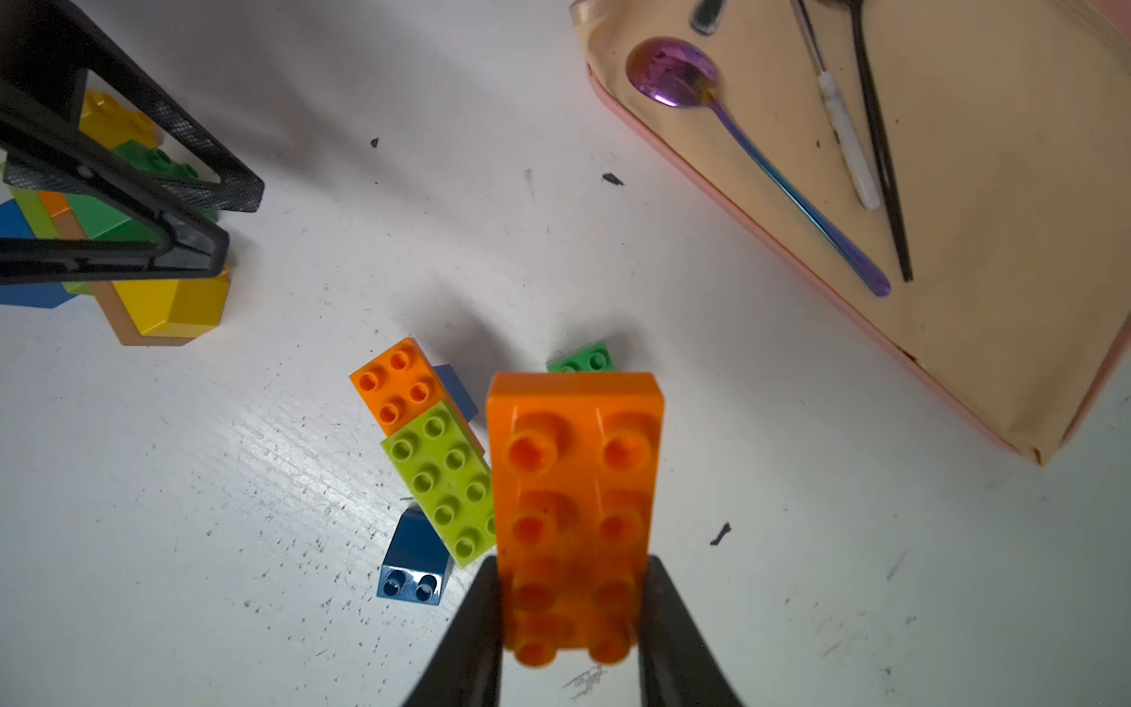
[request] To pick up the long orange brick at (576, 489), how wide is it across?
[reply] about 3.1cm
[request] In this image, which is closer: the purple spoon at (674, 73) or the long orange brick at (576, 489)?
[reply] the long orange brick
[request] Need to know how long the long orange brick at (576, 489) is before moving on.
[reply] about 5.7cm
